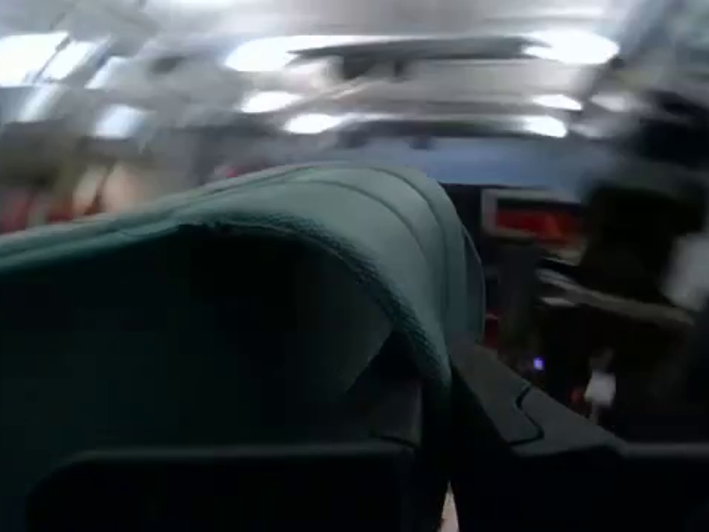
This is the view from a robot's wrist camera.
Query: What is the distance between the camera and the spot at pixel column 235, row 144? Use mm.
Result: approximately 5206 millimetres
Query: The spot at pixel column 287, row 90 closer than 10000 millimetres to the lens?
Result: yes
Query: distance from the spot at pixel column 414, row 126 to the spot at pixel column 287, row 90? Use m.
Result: approximately 1.372 metres
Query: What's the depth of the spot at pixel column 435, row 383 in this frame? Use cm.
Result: approximately 7.7 centimetres
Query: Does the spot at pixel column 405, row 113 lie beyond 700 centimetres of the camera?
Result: no
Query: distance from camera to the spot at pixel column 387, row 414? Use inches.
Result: approximately 2.6 inches
